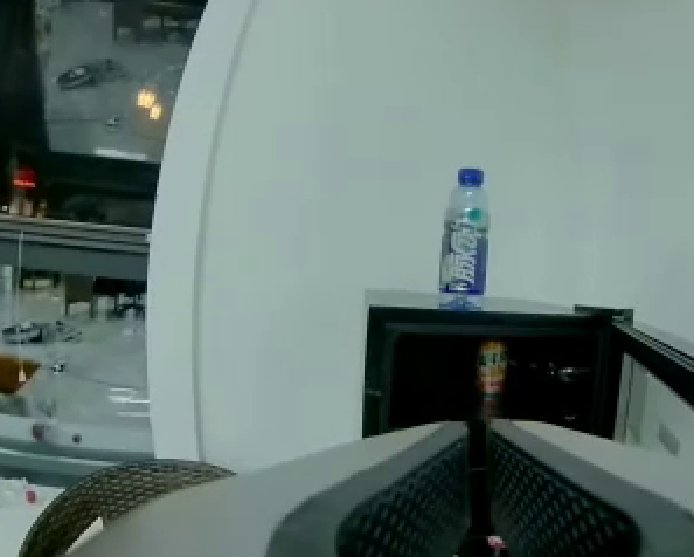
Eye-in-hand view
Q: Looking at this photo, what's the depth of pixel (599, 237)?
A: Approx. 30.9 inches.
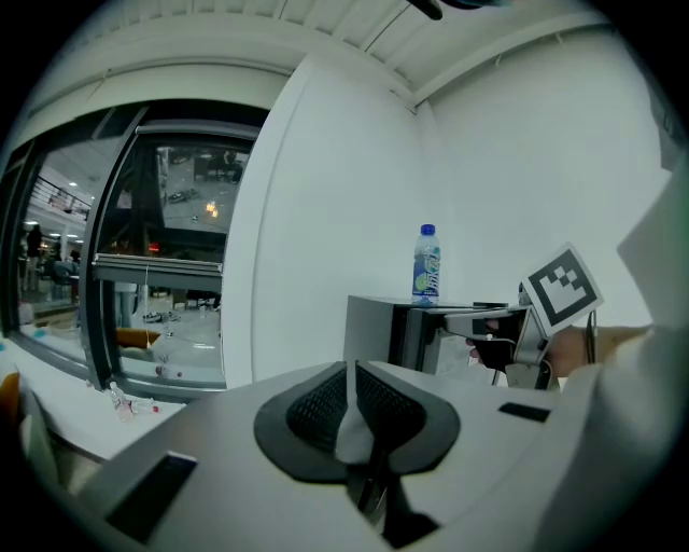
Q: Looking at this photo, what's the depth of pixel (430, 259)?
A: Approx. 14.9 inches.
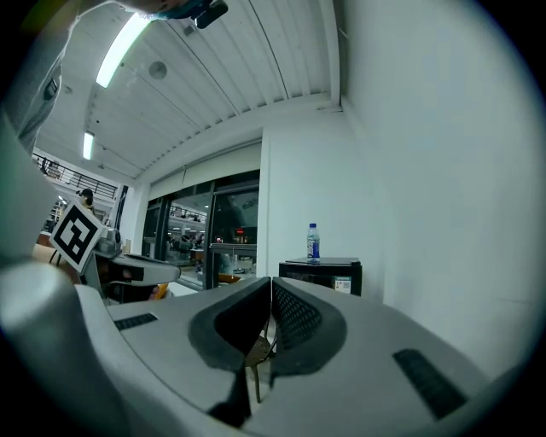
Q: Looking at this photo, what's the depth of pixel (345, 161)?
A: Approx. 40.7 inches.
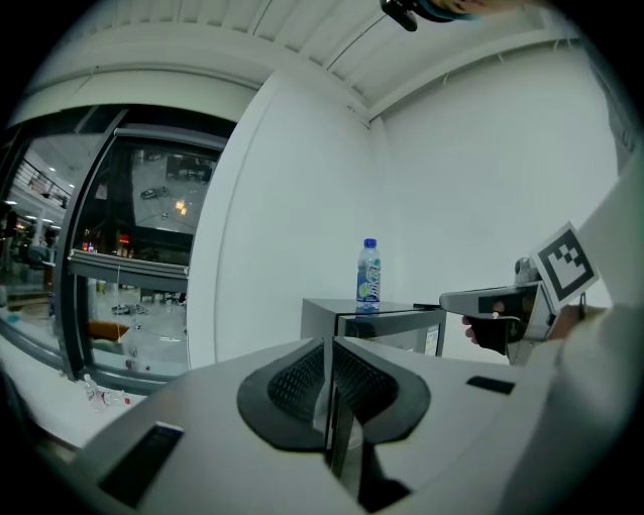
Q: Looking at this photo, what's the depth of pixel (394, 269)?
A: Approx. 36.0 inches.
